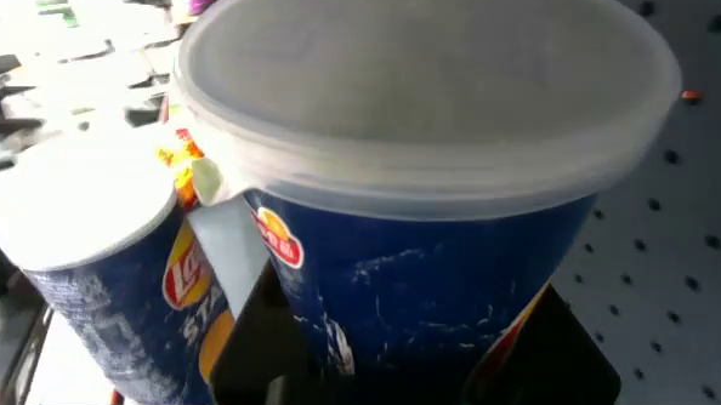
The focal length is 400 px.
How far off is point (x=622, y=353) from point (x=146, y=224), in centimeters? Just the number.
25
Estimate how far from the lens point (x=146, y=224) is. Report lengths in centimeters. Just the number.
18
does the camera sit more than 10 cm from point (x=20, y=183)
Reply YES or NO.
YES
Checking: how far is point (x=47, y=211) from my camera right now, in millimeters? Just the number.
177
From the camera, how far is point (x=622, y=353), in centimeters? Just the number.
21
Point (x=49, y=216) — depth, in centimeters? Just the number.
18
